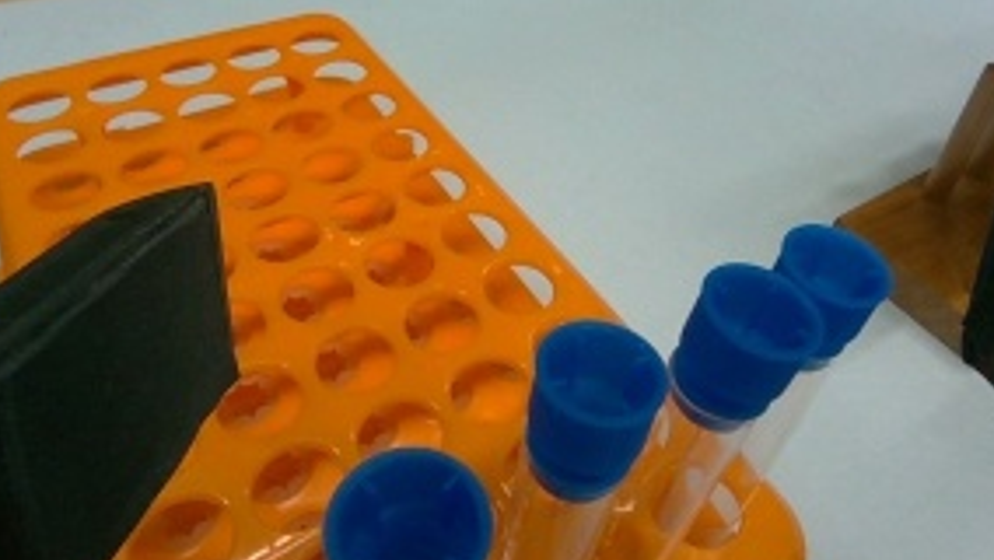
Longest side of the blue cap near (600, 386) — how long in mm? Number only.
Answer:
22
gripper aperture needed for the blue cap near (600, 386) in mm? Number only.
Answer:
15
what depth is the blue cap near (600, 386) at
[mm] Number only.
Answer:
91
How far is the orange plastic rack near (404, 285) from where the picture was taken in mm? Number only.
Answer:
203
